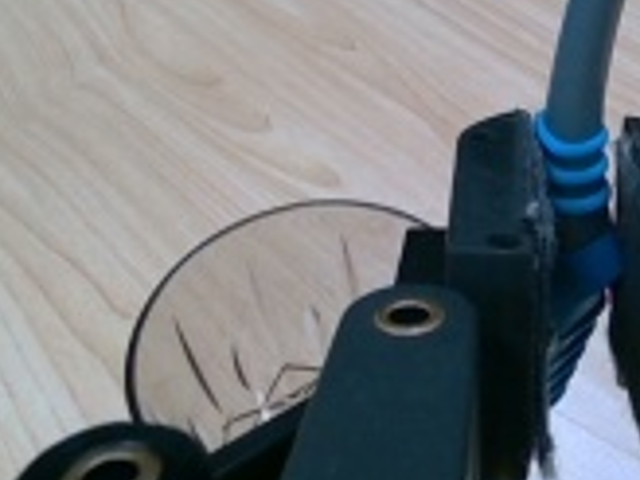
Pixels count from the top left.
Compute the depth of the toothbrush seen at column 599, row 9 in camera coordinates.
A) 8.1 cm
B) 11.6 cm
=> A)
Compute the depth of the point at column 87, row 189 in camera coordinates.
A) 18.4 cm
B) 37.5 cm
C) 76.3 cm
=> B)
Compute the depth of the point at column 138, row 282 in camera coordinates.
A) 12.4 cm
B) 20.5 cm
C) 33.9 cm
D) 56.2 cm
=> C)
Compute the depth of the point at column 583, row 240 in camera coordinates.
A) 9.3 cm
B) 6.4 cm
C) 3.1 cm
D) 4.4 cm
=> A)
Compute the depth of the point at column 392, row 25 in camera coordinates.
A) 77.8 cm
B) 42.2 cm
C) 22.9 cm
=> B)
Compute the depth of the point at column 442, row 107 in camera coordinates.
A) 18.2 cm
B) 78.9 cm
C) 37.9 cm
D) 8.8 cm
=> C)
